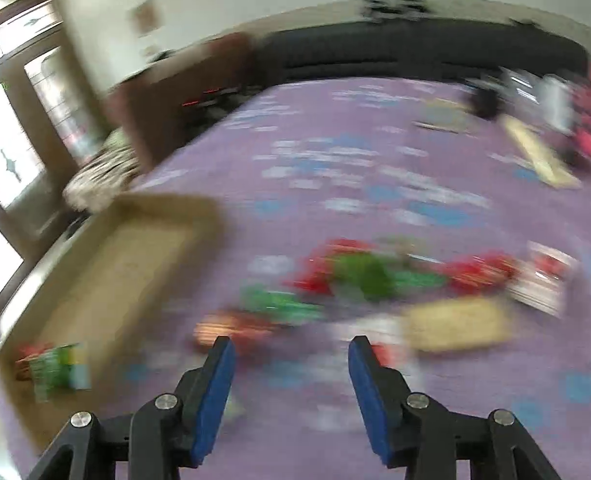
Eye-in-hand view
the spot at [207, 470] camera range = 145 mm.
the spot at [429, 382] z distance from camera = 159 mm.
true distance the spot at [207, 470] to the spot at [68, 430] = 138 mm.
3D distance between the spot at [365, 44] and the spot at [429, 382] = 1468 mm.
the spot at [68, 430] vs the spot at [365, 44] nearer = The spot at [68, 430].
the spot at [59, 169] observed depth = 2269 mm.
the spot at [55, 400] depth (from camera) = 195 mm.
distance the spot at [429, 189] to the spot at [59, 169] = 3274 mm.
